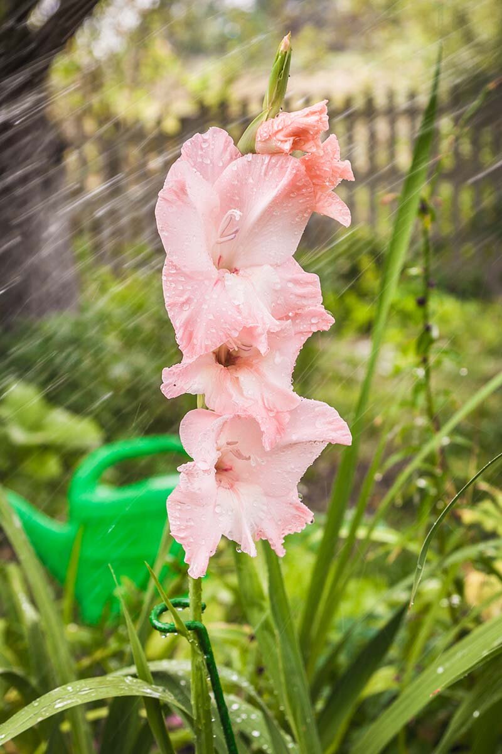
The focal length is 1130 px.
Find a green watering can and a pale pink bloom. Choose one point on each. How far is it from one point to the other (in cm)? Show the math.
Green watering can: pixel (105, 523), depth: about 140.0 cm
Pale pink bloom: pixel (230, 241), depth: about 58.5 cm
Gap in the image plane: about 30.4 cm
Depth gap = 140.0 - 58.5 = 81.5 cm
Straight-line distance = sqrt(gap in the image plane^2 + depth gap^2) = sqrt(30.4^2 + 81.5^2) = 87.0 cm
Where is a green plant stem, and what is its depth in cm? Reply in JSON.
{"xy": [199, 675], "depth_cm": 61.8}
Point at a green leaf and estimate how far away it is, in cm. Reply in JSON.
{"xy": [363, 400], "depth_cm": 80.2}
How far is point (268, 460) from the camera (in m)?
0.588
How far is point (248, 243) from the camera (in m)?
0.584
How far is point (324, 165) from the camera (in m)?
0.578
